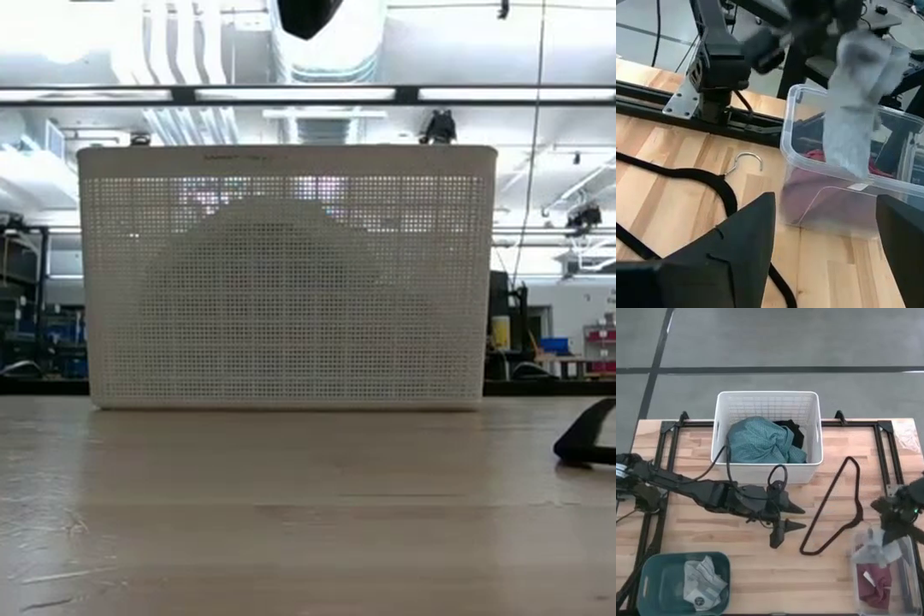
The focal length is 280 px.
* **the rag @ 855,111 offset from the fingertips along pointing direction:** 214 mm
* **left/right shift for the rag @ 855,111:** 49 mm to the right
